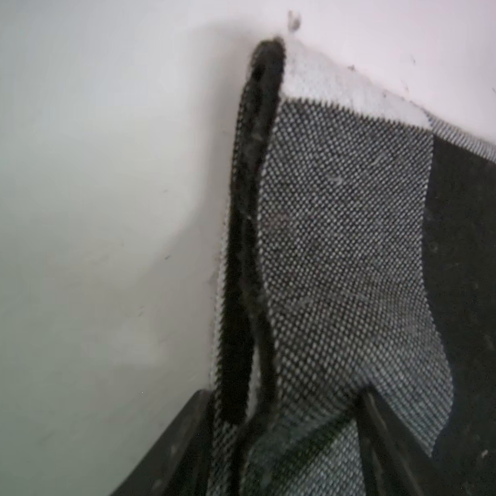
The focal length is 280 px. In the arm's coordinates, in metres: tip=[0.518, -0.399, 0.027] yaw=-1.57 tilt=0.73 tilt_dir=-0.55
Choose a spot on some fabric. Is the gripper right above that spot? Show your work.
Fabric: at (405, 257)
Going straight down, the gripper lands at: (277, 390)
Offset right in the picture: about 0.047 m
Offset up in the picture: about 0.047 m
Picture right, in the arm's axes = (cos(yaw), sin(yaw)) = (cos(-1.57), sin(-1.57)) = (0.001, -1.000)
Picture up, in the arm's axes = (-sin(yaw), cos(yaw)) = (1.000, 0.001)
Move = offset right * picture right + offset up * picture up = 0.047 * (0.001, -1.000) + 0.047 * (1.000, 0.001) = (0.047, -0.047) m
Target = tip + move = (0.518, -0.399) + (0.047, -0.047) = (0.565, -0.446) m
Length of the move = sqrt(0.047^2 + (-0.047)^2) = 0.066 m
Lined up (within 0.02 m)? 0.066 >= 0.02, so no
